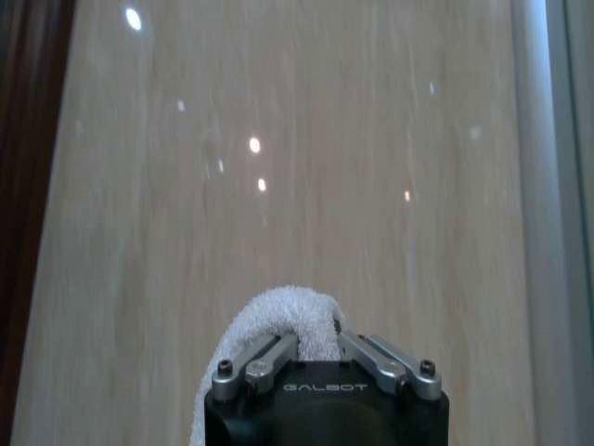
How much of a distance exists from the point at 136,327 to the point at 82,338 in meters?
0.05

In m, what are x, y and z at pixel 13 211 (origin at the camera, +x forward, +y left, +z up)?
(0.276, 0.265, 0.012)

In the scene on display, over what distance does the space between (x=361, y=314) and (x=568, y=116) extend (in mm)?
273

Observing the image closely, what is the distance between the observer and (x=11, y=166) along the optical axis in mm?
284

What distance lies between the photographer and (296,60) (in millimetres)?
346

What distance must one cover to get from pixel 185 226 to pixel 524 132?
1.295 feet

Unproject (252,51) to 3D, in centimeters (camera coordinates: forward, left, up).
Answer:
(34.3, 5.4, 15.2)

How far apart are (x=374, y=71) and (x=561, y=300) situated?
263 mm

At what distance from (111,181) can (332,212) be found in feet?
0.76

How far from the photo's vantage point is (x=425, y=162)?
341 mm

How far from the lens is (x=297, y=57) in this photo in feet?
1.14

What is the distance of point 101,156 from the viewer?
1.021ft

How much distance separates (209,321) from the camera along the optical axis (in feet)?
0.96

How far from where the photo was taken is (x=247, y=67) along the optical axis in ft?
1.11

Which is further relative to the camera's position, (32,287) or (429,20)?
(429,20)

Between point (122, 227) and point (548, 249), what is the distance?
439mm

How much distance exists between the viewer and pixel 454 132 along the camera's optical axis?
1.149ft

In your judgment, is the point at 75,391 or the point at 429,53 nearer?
the point at 75,391

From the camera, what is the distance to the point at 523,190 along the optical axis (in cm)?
34.4

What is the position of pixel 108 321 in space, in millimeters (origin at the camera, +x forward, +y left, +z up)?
(287, 185, -67)
